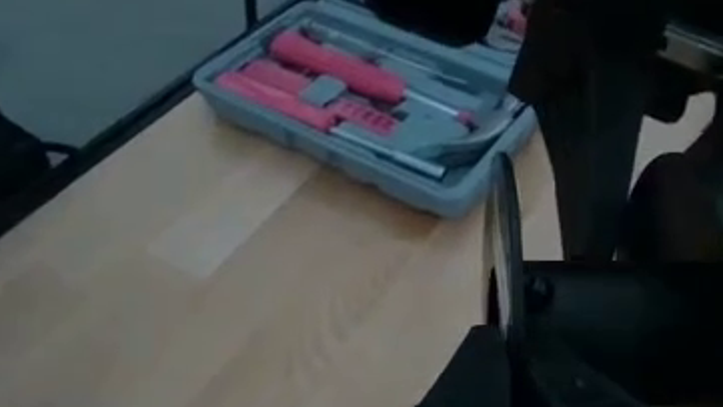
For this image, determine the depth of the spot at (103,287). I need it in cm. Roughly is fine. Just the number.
36
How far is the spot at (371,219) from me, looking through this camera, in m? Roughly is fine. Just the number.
0.37
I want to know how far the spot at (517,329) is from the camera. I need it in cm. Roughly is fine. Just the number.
10
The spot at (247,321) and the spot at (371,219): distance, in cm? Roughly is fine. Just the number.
9
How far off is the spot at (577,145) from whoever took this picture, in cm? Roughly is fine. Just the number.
15
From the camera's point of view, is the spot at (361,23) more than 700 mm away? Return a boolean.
false
